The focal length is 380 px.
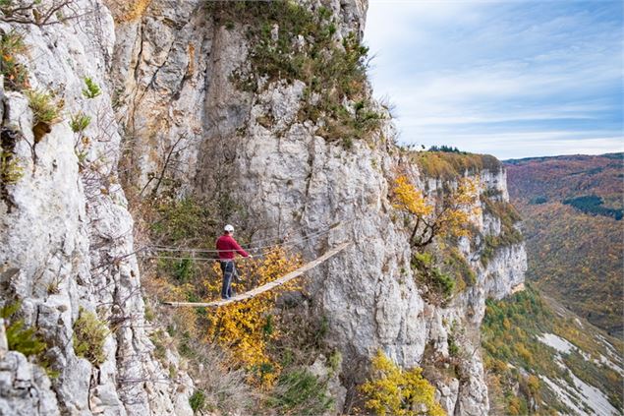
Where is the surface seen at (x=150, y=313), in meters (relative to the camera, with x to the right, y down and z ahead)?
(-3.13, 2.04, 7.33)

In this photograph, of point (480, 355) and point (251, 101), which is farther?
point (480, 355)

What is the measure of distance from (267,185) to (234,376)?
21.6 ft

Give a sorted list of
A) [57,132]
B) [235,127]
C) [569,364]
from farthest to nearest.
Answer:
[569,364]
[235,127]
[57,132]

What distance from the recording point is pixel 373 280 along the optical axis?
13.0 m

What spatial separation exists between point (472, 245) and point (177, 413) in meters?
74.7

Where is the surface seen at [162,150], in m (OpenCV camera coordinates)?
(-5.40, -2.06, 13.66)

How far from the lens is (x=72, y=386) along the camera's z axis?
3863 millimetres

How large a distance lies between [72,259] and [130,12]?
430 inches

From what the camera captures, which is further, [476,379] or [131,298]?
[476,379]

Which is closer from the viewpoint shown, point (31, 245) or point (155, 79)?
point (31, 245)

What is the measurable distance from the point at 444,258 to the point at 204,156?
1244cm

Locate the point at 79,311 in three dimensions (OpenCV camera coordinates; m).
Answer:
(-2.73, 1.21, 4.43)

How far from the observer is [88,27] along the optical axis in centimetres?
808

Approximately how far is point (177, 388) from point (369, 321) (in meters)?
7.50

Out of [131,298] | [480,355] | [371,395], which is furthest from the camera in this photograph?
[480,355]

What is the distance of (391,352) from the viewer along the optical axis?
512 inches

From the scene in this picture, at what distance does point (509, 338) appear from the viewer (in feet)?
225

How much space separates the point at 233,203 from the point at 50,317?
401 inches

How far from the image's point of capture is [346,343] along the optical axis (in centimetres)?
1294

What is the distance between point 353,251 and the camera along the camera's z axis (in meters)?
13.1

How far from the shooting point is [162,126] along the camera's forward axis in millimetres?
13656

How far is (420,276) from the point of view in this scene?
1543 cm
